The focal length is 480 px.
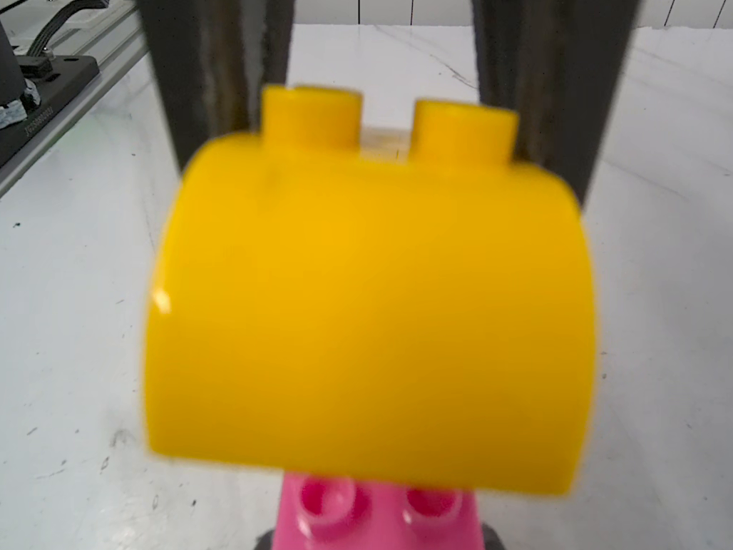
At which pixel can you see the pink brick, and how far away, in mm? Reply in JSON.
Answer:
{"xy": [378, 543], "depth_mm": 68}

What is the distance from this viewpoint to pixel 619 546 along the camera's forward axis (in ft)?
0.412

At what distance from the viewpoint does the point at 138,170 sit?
269mm

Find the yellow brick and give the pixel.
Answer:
(371, 315)

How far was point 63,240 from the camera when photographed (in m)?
0.222

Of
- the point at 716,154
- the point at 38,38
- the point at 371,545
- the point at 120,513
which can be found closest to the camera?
the point at 371,545

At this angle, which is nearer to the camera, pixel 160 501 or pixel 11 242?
pixel 160 501

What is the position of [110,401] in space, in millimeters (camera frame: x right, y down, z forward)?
(-84, 39, 158)

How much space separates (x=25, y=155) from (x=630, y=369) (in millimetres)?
323

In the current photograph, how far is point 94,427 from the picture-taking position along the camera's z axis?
0.151 metres

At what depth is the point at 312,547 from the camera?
0.069 metres

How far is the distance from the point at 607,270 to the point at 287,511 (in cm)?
18.4

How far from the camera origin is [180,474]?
0.459 feet

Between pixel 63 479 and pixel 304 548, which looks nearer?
pixel 304 548

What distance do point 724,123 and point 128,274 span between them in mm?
378

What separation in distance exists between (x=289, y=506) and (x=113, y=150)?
272 mm

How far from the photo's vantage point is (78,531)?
0.128 meters

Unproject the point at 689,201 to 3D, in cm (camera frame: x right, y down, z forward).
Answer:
(17.1, -3.6, 25.2)

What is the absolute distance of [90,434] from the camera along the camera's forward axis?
0.491ft
